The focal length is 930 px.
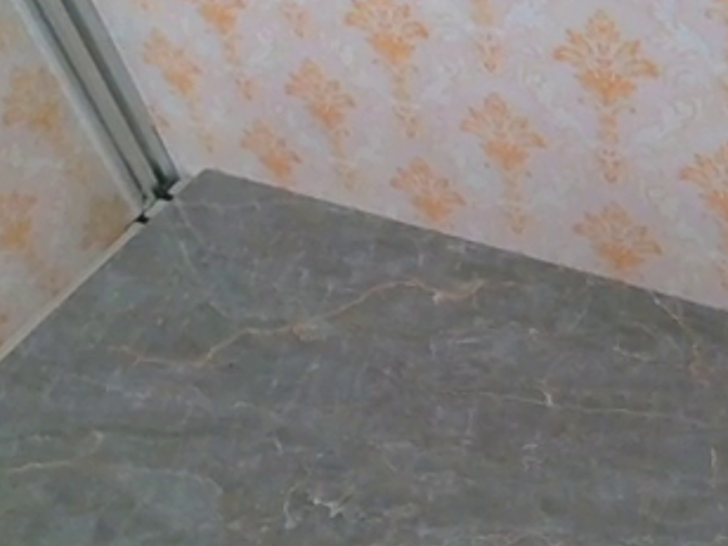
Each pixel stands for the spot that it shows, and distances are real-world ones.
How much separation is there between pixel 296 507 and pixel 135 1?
38.5cm

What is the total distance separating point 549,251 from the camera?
0.603m

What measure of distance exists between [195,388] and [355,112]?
0.210 m

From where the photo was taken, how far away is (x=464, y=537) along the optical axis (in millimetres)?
479

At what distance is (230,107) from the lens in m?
0.714

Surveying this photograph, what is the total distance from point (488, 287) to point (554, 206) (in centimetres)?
7.2

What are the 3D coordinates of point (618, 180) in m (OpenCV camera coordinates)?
(0.148, -0.054, 0.527)

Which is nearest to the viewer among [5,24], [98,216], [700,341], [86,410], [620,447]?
[620,447]

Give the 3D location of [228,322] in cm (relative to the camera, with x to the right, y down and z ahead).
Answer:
(-9.1, 3.5, 64.8)

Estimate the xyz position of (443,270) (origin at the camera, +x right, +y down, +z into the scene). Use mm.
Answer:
(55, -1, 630)

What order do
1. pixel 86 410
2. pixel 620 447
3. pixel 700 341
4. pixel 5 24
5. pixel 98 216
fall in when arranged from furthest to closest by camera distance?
pixel 98 216, pixel 5 24, pixel 86 410, pixel 700 341, pixel 620 447

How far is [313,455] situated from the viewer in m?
0.546

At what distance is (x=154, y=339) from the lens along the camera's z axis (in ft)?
2.151

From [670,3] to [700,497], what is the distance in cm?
24.8

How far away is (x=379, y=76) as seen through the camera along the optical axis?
1.941ft

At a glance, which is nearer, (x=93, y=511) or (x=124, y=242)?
(x=93, y=511)

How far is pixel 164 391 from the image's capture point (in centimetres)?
61.7

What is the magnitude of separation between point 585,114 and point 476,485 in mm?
215

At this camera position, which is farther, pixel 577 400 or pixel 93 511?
pixel 93 511

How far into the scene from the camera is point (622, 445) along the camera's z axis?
1.617 ft

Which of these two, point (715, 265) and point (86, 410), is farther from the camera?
point (86, 410)

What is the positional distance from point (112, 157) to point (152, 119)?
4.8 cm

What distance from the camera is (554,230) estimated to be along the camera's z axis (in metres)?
0.589
